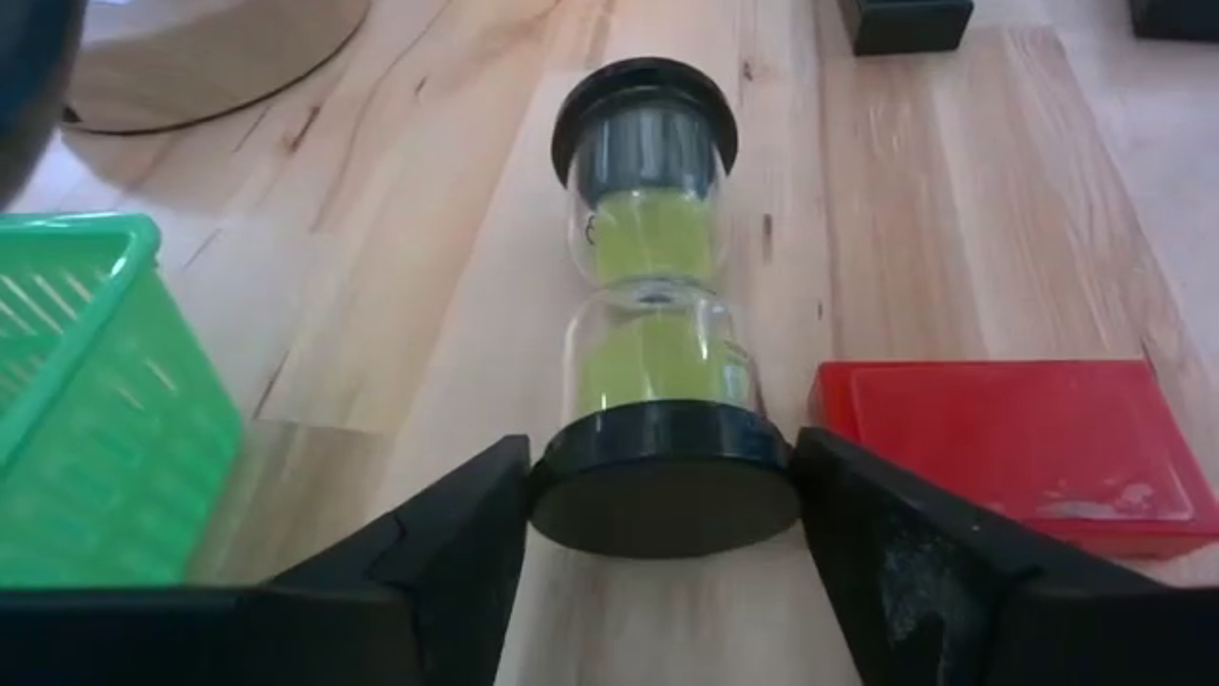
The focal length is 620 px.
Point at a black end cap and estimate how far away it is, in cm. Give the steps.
Position in the image: (658, 479)
Opposite edges: (530, 479), (787, 479)
Apparent span = 787 - 530 = 257 px
Real span ~ 4.0 cm
Depth = focal length * real span / apparent span = 620 * 4.0 / 257 = 9.6 cm
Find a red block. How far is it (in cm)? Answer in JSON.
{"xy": [1048, 439], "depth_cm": 11.1}
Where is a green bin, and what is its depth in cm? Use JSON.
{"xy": [120, 420], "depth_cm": 10.2}
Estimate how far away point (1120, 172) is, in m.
0.168
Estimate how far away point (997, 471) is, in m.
0.109
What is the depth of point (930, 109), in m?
0.191
